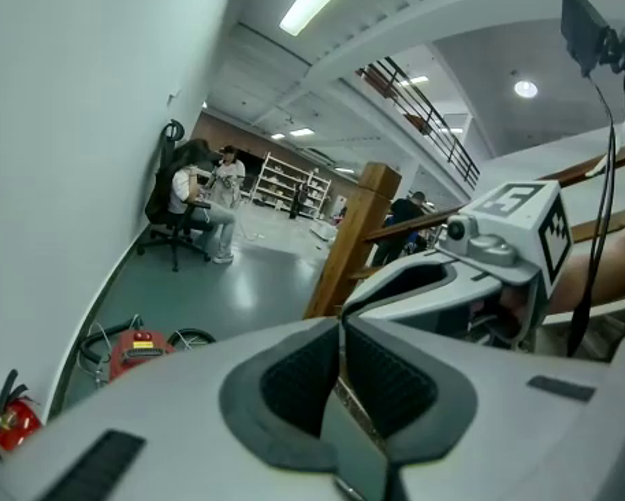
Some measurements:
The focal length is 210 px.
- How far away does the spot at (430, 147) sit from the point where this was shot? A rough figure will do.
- about 10 feet
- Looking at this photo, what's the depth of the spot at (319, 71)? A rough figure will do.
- about 6 feet
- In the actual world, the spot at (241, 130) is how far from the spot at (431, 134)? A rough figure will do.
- about 16 feet
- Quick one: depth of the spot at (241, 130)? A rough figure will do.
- about 16 feet
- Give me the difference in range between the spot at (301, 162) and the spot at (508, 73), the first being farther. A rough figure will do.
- about 11 feet
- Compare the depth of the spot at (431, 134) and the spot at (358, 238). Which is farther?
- the spot at (431, 134)
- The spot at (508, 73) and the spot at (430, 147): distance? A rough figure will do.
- about 7 feet
